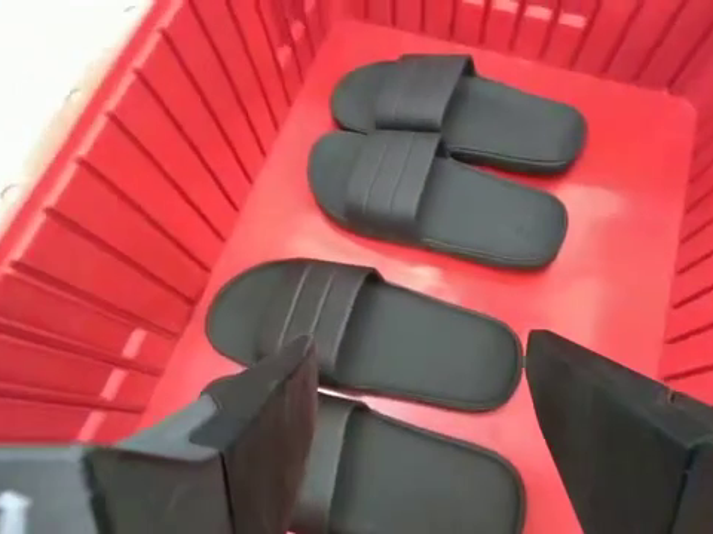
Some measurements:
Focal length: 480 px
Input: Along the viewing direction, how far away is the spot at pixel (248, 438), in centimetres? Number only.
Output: 6.6
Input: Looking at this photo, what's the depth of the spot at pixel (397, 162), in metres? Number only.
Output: 0.428
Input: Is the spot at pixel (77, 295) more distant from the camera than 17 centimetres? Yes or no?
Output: Yes.
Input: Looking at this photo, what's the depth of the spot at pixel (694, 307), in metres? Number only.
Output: 0.359
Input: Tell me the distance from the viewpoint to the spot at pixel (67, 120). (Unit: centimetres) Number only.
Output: 27.4
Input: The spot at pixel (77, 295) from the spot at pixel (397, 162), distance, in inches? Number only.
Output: 10.5
